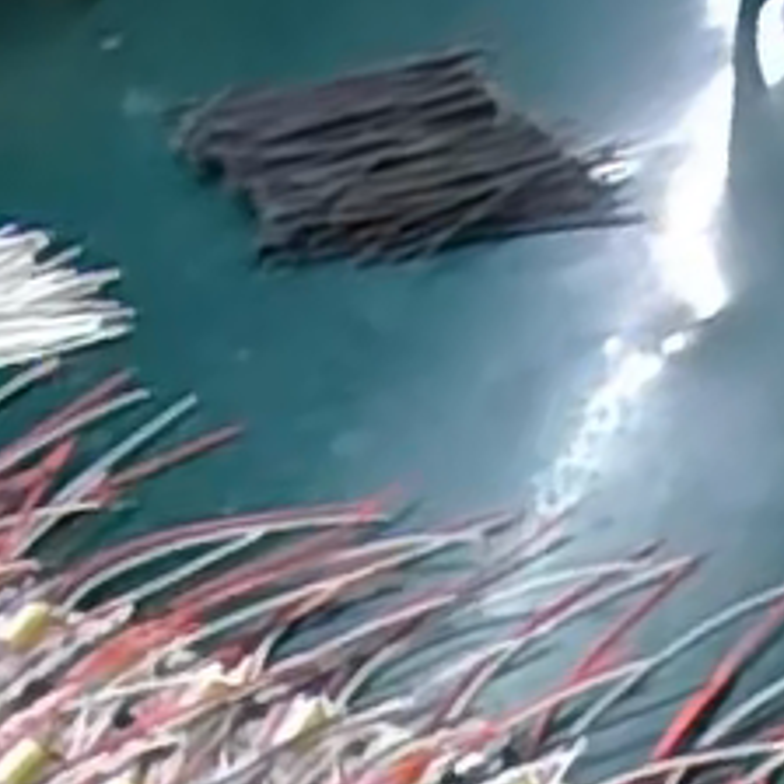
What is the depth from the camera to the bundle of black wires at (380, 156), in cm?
56.8
